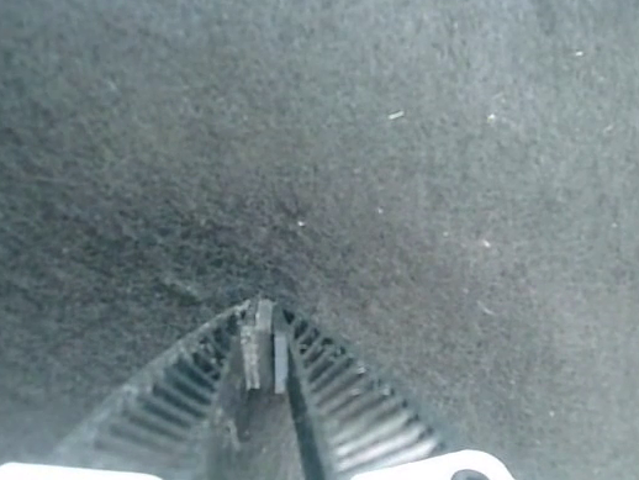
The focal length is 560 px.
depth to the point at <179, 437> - 10 centimetres
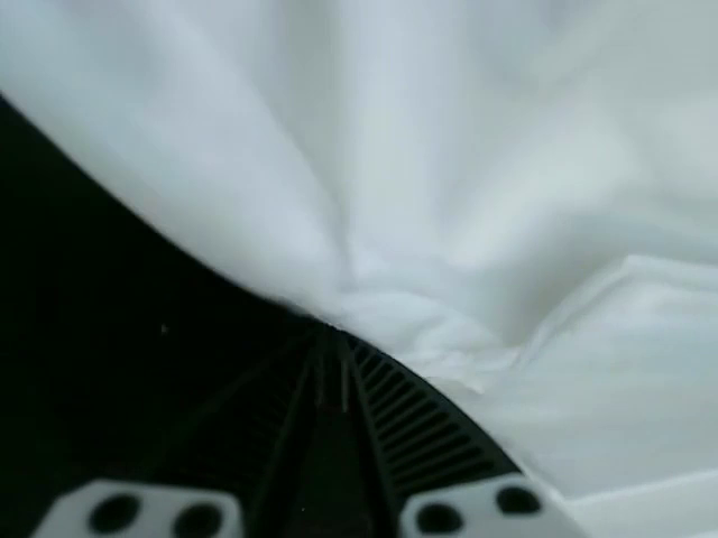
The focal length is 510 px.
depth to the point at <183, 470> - 8 centimetres
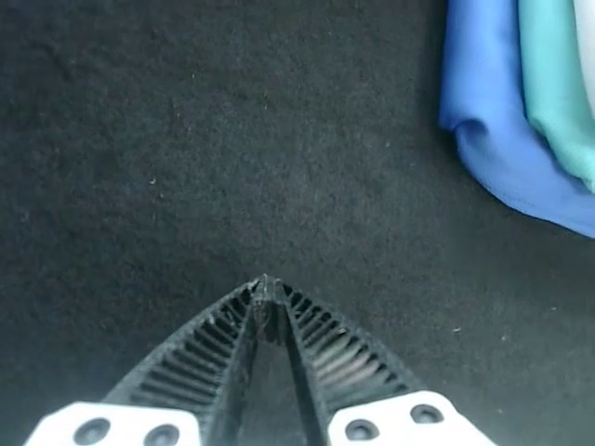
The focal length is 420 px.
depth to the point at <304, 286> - 15 centimetres
